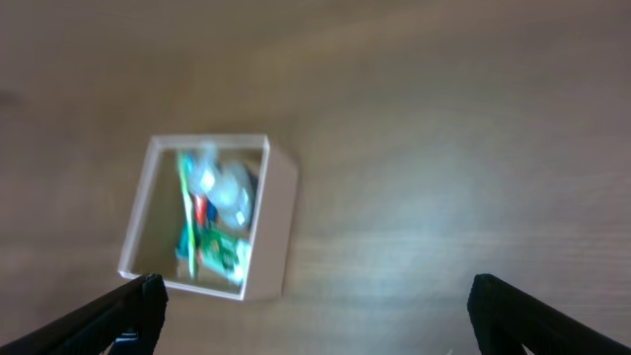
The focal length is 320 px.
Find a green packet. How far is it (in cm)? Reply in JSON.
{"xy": [224, 249], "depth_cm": 45.9}
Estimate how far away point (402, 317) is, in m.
0.387
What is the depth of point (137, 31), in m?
0.719
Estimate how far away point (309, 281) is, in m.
0.438
